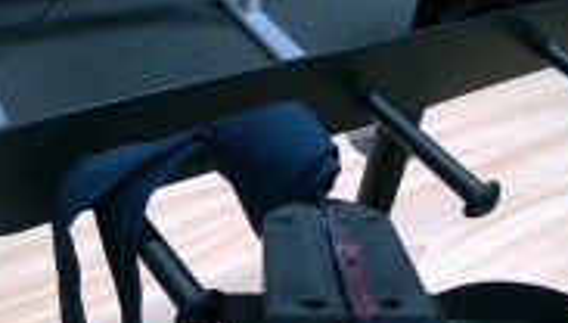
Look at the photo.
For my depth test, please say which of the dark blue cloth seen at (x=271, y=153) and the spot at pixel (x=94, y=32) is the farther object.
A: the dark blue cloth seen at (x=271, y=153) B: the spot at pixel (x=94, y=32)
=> B
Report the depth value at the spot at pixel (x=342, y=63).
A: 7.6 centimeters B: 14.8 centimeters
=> B
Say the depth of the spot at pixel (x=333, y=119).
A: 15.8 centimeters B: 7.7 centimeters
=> A
